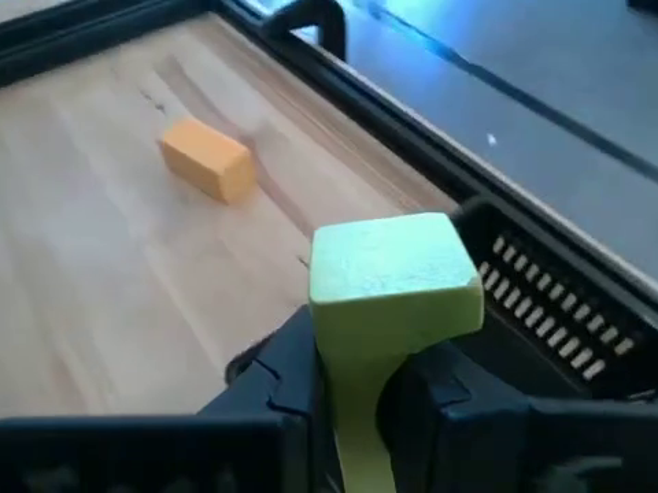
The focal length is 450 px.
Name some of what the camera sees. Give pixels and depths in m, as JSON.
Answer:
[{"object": "lime green block", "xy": [391, 274], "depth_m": 0.080}, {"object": "black bin", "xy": [570, 329], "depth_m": 0.223}]

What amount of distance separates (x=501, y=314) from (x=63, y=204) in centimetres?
29.2

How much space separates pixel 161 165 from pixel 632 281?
1.011 ft

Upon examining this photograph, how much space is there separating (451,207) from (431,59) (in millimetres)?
1924

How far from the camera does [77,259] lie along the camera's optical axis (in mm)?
271

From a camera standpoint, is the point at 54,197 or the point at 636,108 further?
the point at 636,108

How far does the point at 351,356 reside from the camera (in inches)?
3.18

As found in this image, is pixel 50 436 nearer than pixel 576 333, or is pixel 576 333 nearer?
pixel 50 436

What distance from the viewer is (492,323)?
24.8cm

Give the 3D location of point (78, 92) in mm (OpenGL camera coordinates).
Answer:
(-219, 135, -375)

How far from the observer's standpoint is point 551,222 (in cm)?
26.7

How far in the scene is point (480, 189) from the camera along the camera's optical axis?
28.8 cm

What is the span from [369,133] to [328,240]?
268mm

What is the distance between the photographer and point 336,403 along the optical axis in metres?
0.085

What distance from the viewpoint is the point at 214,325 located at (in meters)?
0.247

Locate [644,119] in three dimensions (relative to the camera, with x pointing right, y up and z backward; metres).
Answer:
(1.241, 0.499, -1.803)

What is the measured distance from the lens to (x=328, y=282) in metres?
0.081

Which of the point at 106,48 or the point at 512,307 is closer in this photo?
the point at 512,307
